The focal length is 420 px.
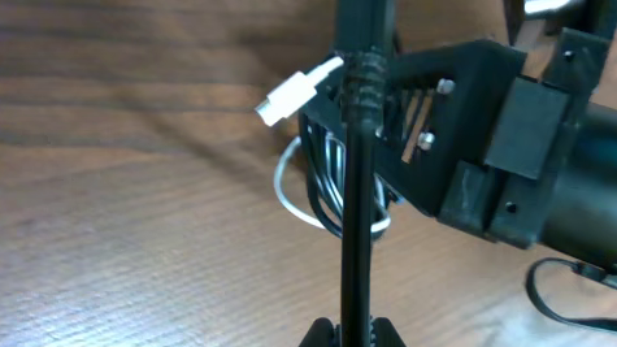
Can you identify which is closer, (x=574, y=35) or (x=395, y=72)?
(x=574, y=35)

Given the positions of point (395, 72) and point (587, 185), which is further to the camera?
point (395, 72)

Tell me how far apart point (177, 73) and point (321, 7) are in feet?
0.323

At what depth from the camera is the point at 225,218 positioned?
0.731 ft

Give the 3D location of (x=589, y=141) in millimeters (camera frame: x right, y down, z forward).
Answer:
(92, -11, 129)

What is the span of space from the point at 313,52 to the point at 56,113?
13.5cm

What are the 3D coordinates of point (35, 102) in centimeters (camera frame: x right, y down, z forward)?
(-11.3, -2.9, 18.8)

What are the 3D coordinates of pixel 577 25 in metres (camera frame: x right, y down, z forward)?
(0.103, -0.057, 0.153)

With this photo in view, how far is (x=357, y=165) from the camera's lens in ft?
0.260

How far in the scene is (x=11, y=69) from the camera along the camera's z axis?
0.608 ft

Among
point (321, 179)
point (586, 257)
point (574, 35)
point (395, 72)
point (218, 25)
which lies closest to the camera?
point (574, 35)

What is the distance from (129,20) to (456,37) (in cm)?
22.6

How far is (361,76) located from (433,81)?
3.34 inches

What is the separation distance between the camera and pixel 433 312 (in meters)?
0.289

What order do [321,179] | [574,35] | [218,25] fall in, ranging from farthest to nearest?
[218,25] > [321,179] > [574,35]

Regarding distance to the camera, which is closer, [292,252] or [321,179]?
[321,179]

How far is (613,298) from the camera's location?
16.37 inches

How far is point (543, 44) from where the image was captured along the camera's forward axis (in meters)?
0.174

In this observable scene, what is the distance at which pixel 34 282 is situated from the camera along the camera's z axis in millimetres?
183

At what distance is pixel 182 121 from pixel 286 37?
7.8cm

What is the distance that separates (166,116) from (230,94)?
3.5cm

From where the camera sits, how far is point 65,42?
0.640 ft

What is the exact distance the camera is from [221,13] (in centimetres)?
22.9
